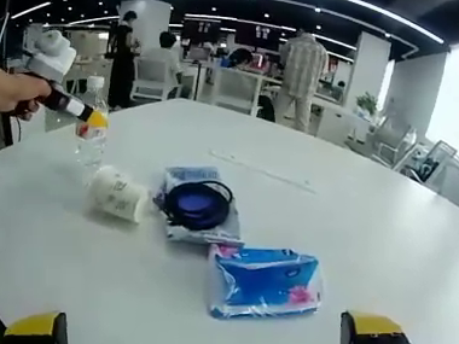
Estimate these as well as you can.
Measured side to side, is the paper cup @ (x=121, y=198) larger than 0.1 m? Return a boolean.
false
